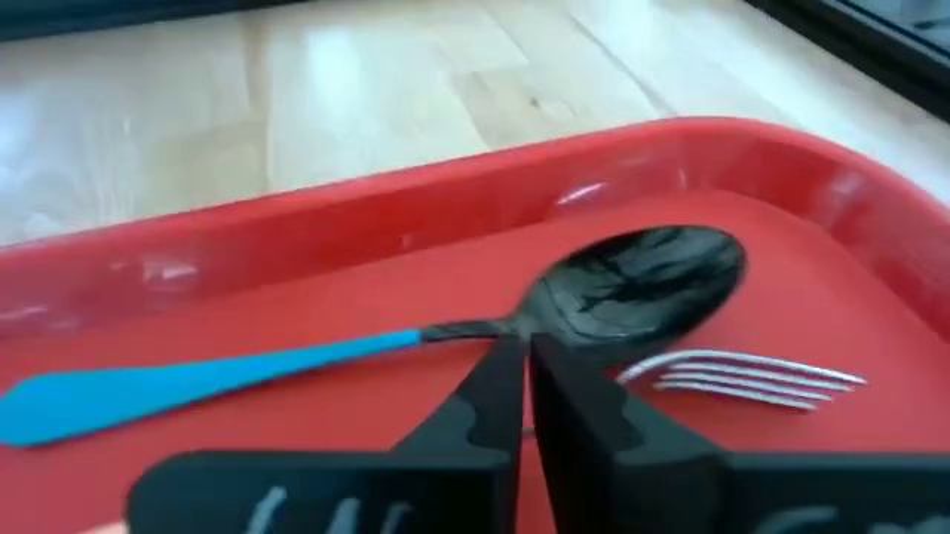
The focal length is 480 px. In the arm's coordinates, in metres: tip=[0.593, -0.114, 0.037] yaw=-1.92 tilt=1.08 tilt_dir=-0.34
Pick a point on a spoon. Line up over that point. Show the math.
Spoon: at (444, 334)
Spot straight below the gripper: (517, 407)
Offset right in the picture: about -0.020 m
Offset up in the picture: about 0.019 m
Picture right, in the arm's axes = (cos(yaw), sin(yaw)) = (cos(-1.92), sin(-1.92)) = (-0.342, -0.940)
Picture up, in the arm's axes = (-sin(yaw), cos(yaw)) = (0.940, -0.342)
Move = offset right * picture right + offset up * picture up = -0.020 * (-0.342, -0.940) + 0.019 * (0.940, -0.342) = (0.025, 0.012) m
Goal = tip + move = (0.593, -0.114) + (0.025, 0.012) = (0.618, -0.102) m
Length of the move = sqrt(0.025^2 + 0.012^2) = 0.028 m
Lined up before moving (within 0.02 m)? 0.028 >= 0.02, so no
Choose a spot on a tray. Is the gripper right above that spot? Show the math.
Tray: at (371, 236)
Spot straight below the gripper: (517, 407)
Offset right in the picture: about -0.046 m
Offset up in the picture: about 0.056 m
Picture right, in the arm's axes = (cos(yaw), sin(yaw)) = (cos(-1.92), sin(-1.92)) = (-0.342, -0.940)
Picture up, in the arm's axes = (-sin(yaw), cos(yaw)) = (0.940, -0.342)
Move = offset right * picture right + offset up * picture up = -0.046 * (-0.342, -0.940) + 0.056 * (0.940, -0.342) = (0.068, 0.024) m
Goal = tip + move = (0.593, -0.114) + (0.068, 0.024) = (0.661, -0.090) m
Length of the move = sqrt(0.068^2 + 0.024^2) = 0.072 m
Lined up (within 0.02 m)? 0.072 >= 0.02, so no
